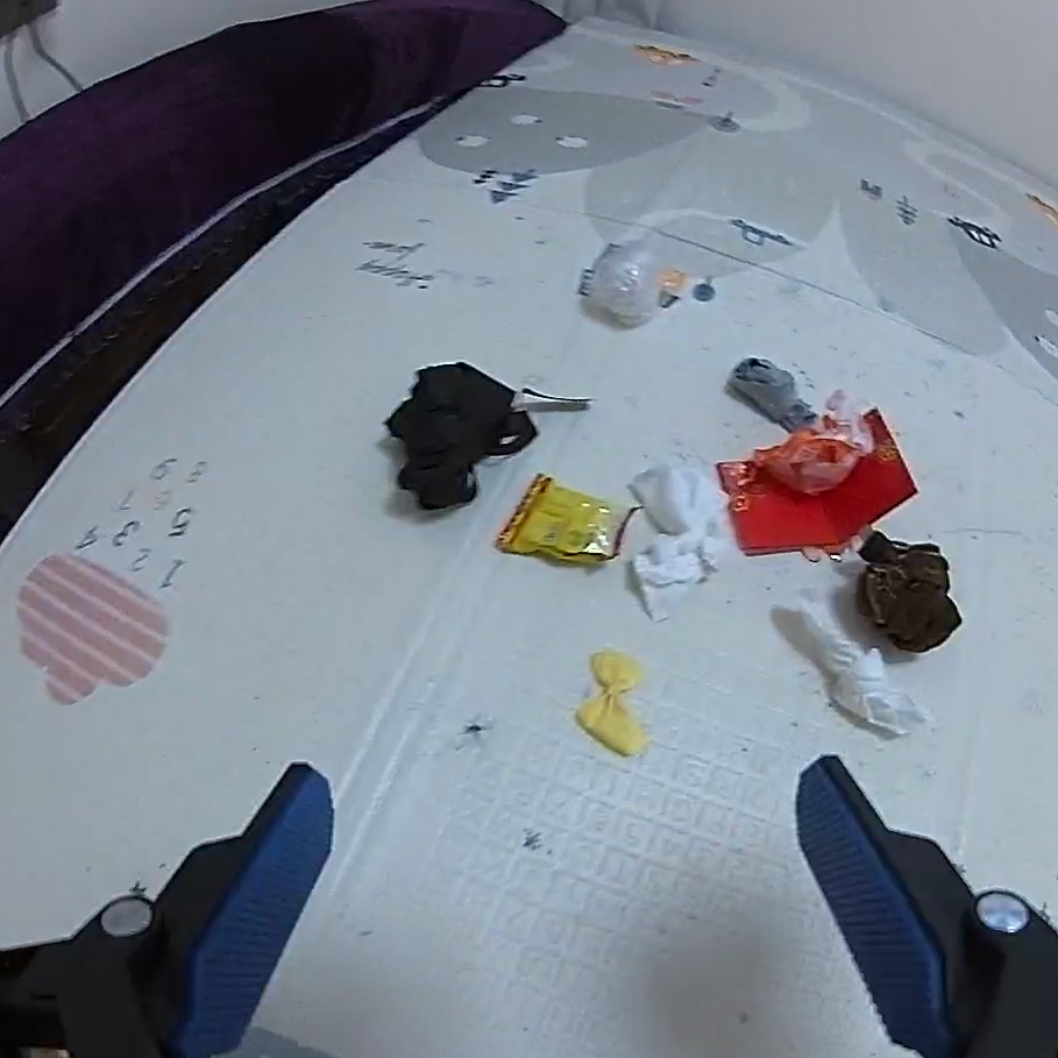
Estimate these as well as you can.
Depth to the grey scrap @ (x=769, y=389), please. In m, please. 0.569 m
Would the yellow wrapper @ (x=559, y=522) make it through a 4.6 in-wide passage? Yes
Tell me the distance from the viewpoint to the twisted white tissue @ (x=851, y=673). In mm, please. 457 mm
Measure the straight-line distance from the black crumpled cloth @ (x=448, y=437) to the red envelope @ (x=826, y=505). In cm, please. 30.0 cm
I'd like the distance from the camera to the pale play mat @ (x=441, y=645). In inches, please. 18.1 in
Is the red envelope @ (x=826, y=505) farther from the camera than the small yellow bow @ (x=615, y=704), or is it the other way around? The red envelope
